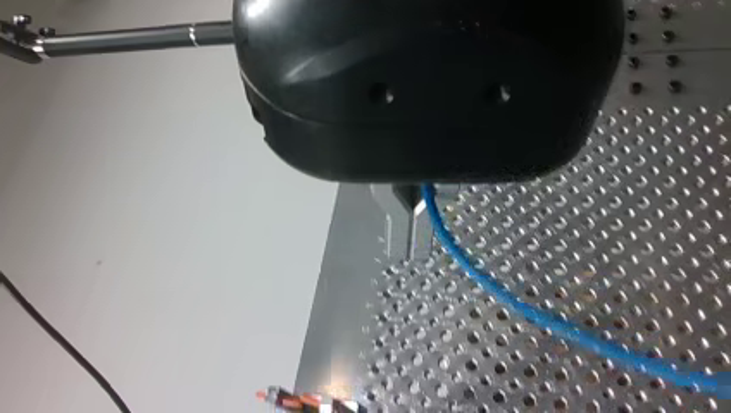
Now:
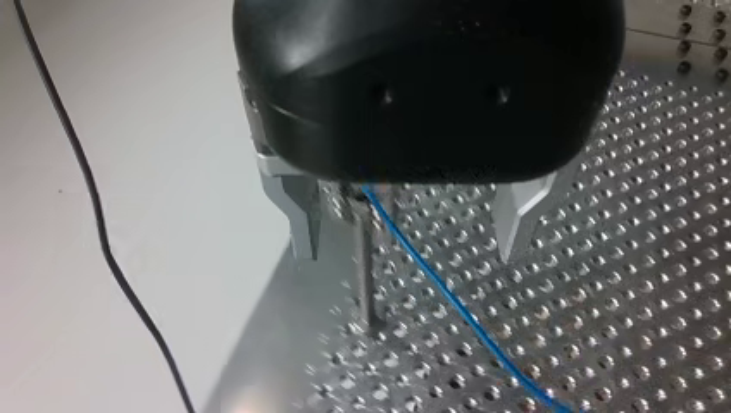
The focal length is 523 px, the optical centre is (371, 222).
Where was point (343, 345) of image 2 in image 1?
out of view
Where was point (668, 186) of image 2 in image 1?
[633, 234]
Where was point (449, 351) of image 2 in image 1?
out of view
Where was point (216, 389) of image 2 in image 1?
out of view
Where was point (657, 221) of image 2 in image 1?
[627, 277]
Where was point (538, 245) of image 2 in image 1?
[519, 329]
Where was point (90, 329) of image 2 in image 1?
out of view
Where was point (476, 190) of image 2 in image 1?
[453, 283]
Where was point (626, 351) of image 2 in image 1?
out of view
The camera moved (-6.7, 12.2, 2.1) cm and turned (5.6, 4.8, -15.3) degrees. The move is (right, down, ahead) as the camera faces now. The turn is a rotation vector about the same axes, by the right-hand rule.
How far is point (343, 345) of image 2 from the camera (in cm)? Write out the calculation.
Same point in image 1: out of view, so can't triangulate
Depth by eye ≈ 31.9 cm
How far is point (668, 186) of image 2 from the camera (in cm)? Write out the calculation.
Same point in image 1: (633, 234)
Lens distortion: small
With the camera's turn undone = (633, 234) rotated by (-5.6, -4.8, 15.3) degrees = (565, 345)
Shift in y = 345 − 186 = 159 px
Pixels from centre = 345 − 222 = 123 px
Depth = (focal length × move down − pixels from centre × move ahead) ÷ shift = (523 × 12.2 − 123 × 2.1) ÷ 159 = (6380.6 − 258.3) ÷ 159 = 6122.3 ÷ 159 = 38.5 cm
